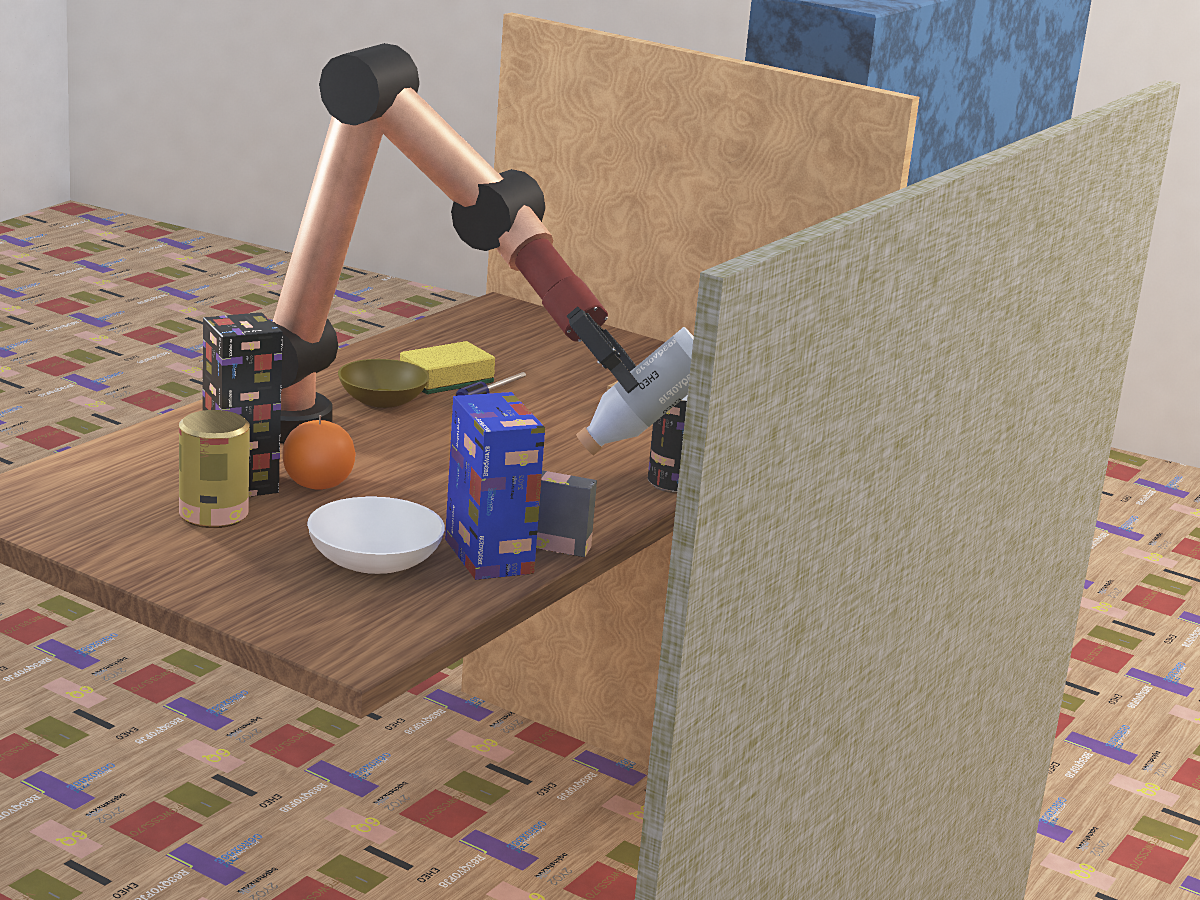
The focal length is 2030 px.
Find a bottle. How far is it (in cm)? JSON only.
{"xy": [645, 398], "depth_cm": 217.8}
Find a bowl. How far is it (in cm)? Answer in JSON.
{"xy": [383, 381], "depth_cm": 258.3}
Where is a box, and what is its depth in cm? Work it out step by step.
Position in the image: (494, 484)
Endpoints: (489, 577), (500, 393)
Apparent size = sqrt((500 - 489)^2 + (577 - 393)^2) = 184 px
Physical size: about 19.2 cm
Depth = focal length * physical size / apparent size = 2030 * 19.2 / 184 = 211.8 cm
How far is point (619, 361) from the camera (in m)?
2.185
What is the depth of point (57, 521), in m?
2.153
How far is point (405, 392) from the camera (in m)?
2.498
